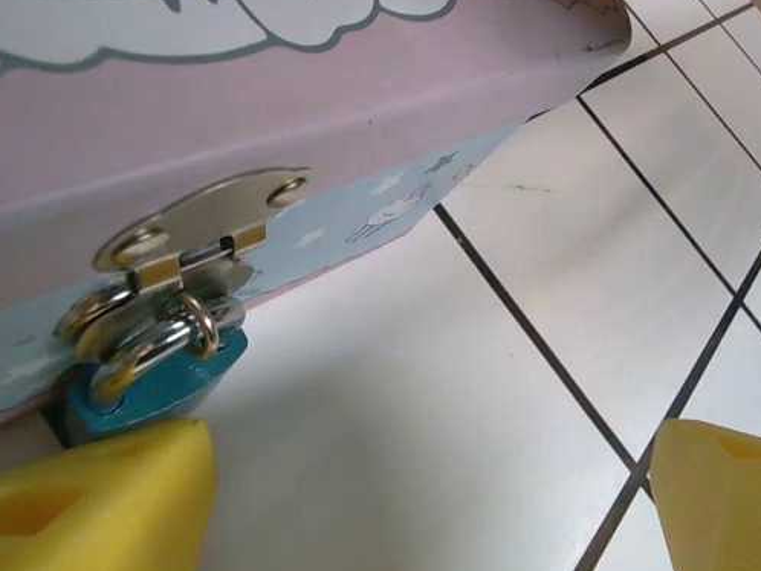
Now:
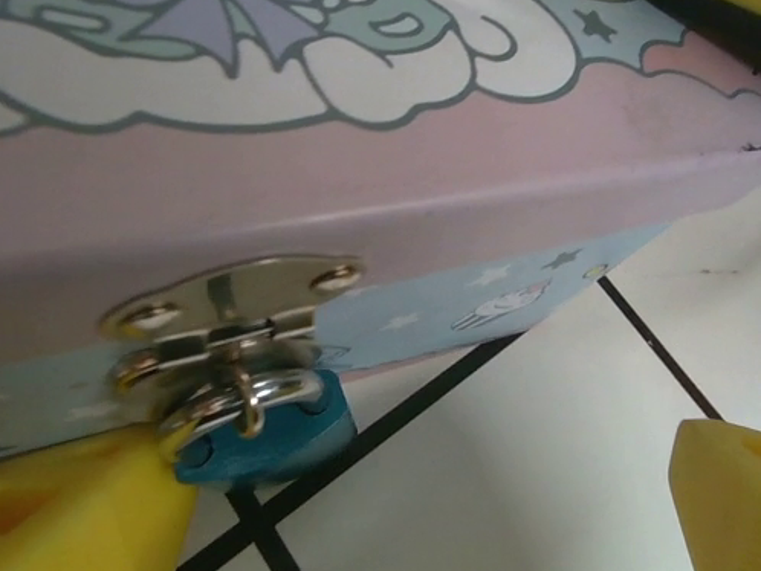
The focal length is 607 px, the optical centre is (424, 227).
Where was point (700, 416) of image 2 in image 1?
[500, 306]
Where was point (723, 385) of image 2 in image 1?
[525, 283]
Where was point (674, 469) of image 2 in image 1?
on the gripper
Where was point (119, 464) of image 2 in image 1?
on the gripper
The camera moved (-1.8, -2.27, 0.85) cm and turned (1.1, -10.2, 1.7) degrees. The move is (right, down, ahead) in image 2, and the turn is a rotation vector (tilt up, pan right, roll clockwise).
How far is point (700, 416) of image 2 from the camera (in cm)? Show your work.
Match in image 1: (500, 306)
Lens distortion: small
Corrected for the turn = (500, 306) rotated by (-1.1, 10.2, -1.7) degrees = (616, 317)
Parallax in y = 317 - 416 = -99 px
Pixels from centre = 317 - 227 = 90 px
Depth = (focal length * move down - pixels from centre * move ahead) / parallax = (607 * (-2.27) - 90 * 0.85) / (-99) = (-1377.89 - 76.5) / (-99) = -1454.39 / (-99) = 14.7 cm
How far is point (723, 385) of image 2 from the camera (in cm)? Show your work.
Match in image 1: (525, 283)
Lens distortion: small
Corrected for the turn = (525, 283) rotated by (-1.1, 10.2, -1.7) degrees = (643, 293)
Parallax in y = 293 - 385 = -92 px
Pixels from centre = 293 - 227 = 66 px
Depth = (focal length * move down - pixels from centre * move ahead) / parallax = (607 * (-2.27) - 66 * 0.85) / (-92) = (-1377.89 - 56.1) / (-92) = -1433.99 / (-92) = 15.6 cm
